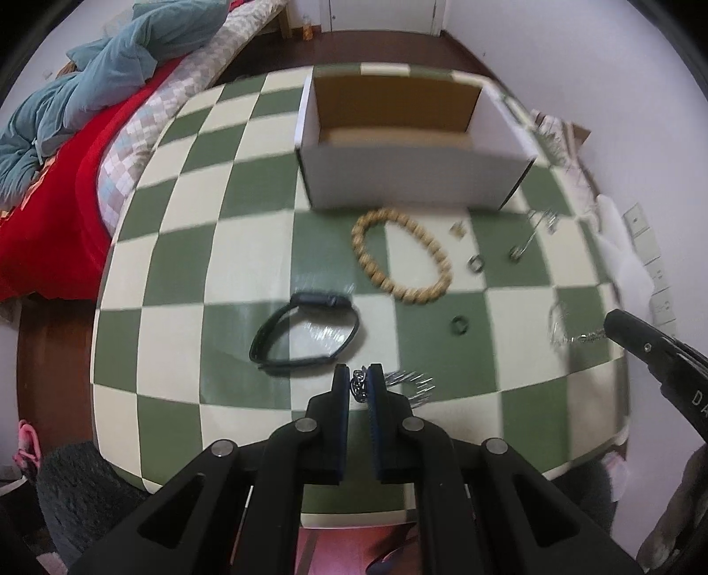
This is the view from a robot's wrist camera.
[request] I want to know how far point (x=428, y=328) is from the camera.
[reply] Roughly 19.0 cm.
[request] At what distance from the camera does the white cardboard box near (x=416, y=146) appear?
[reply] Roughly 15.7 cm.
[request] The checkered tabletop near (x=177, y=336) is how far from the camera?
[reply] Roughly 18.8 cm.
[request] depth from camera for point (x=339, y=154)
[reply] Roughly 16.3 cm.
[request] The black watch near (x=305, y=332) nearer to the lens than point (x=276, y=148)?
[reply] Yes.
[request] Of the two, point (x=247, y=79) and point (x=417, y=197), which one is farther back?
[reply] Point (x=247, y=79).
